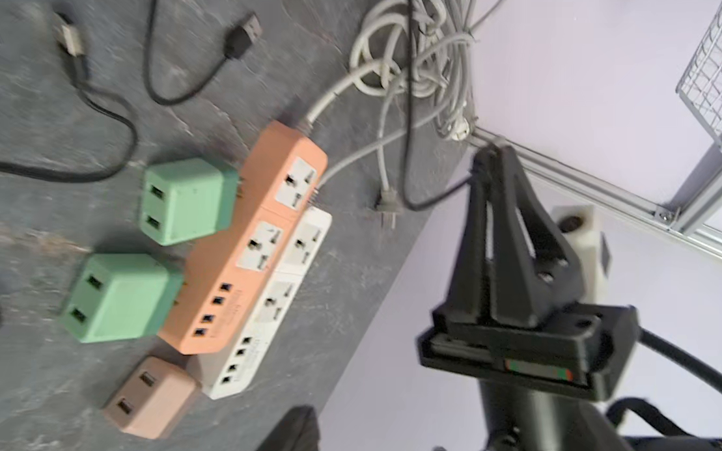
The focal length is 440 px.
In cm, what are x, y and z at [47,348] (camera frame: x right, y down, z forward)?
(-16.6, 6.0, 27.8)

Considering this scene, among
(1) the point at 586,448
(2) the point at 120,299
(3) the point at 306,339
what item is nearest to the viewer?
(1) the point at 586,448

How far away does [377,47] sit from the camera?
39.4 centimetres

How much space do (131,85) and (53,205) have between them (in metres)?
0.07

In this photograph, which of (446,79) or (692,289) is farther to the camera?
(692,289)

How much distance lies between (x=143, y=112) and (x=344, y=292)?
0.37 metres

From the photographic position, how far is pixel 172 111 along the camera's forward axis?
26.9 centimetres

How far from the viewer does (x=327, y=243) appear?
0.49m

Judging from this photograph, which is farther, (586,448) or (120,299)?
(120,299)

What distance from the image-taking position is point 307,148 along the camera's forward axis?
333mm

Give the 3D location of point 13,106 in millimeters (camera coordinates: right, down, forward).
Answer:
(-144, -49, 208)

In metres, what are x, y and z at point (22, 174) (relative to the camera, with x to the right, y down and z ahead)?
(-0.148, -0.023, 0.223)

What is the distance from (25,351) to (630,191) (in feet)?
2.63

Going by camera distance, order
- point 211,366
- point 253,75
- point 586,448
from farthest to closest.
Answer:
1. point 211,366
2. point 253,75
3. point 586,448

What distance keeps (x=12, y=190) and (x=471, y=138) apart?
70.6 centimetres

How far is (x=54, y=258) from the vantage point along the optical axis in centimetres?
25.6

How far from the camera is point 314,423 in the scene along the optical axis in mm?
100

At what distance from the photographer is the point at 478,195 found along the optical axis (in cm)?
18.7

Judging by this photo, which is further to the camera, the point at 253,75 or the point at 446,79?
the point at 446,79

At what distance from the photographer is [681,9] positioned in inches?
15.63

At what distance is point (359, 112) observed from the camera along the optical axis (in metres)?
0.43

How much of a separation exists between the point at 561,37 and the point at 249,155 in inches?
16.92

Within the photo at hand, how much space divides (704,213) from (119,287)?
0.72m
